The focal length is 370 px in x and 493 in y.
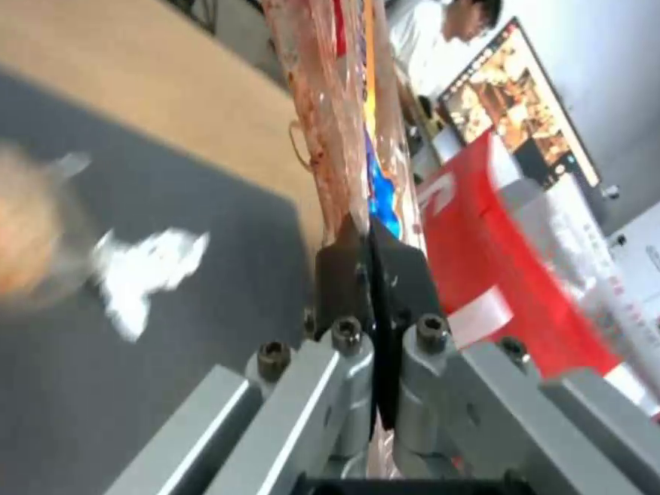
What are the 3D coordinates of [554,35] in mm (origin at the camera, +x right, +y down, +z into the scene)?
(2162, -1537, 3475)

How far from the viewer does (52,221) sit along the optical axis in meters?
0.265

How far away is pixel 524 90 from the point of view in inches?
55.92

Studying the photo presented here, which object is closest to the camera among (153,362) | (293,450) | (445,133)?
(293,450)

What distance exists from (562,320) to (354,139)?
0.224 m

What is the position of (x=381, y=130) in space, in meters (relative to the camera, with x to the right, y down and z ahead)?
(0.023, -0.039, 0.162)

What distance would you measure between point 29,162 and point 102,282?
0.340 feet

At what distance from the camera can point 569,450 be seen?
0.063 metres

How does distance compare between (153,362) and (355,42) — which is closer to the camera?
(355,42)

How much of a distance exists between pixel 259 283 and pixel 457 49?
1.961 metres

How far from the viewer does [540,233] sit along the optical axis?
1.795ft

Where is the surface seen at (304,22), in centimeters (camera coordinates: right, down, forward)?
(-1.0, -6.6, 14.1)

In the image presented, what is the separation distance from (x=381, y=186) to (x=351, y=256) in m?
0.045

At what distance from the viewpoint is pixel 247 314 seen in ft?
1.386

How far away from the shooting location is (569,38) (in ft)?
11.529

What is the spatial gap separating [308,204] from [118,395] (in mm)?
386

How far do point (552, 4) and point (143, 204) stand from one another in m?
4.011

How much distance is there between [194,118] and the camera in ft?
1.673

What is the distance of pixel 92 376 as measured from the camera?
0.280m

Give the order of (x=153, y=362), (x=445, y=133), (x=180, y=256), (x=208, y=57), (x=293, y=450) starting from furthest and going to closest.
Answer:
(x=445, y=133) > (x=208, y=57) > (x=180, y=256) > (x=153, y=362) > (x=293, y=450)

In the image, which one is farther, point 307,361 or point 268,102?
point 268,102

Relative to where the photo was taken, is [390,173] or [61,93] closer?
[390,173]

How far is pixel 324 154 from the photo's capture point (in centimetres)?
14.2
